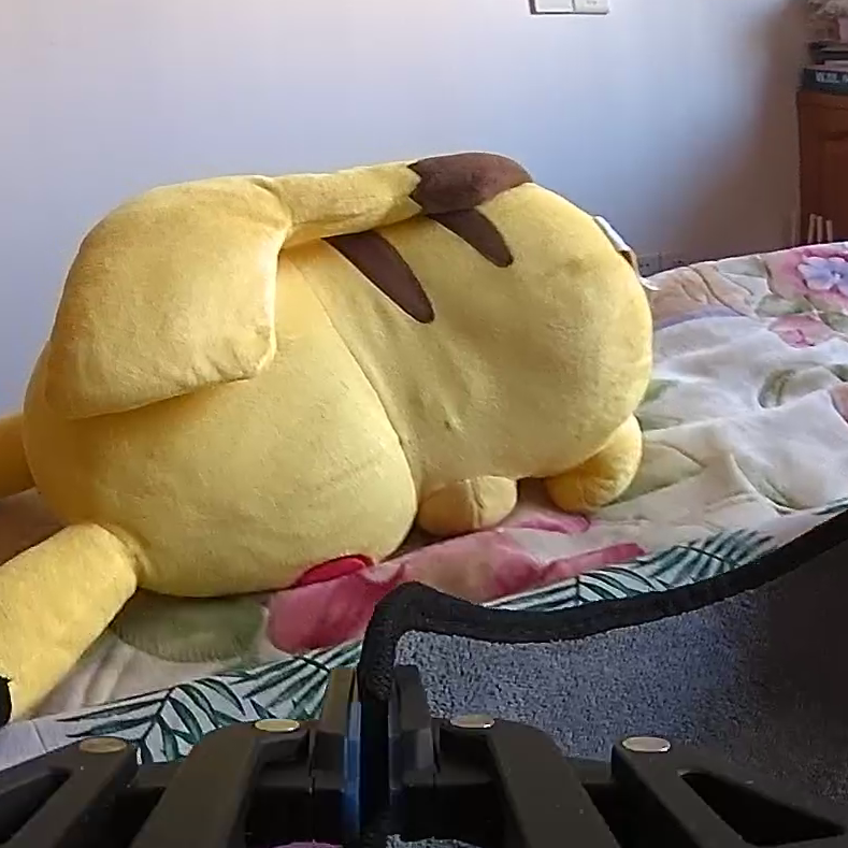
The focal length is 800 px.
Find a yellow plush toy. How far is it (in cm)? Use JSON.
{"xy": [279, 374], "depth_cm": 39.0}
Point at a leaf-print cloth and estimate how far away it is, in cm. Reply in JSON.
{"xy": [811, 374], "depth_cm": 59.4}
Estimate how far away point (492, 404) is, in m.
0.43
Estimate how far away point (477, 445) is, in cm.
43.8
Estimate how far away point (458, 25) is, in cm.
123.2
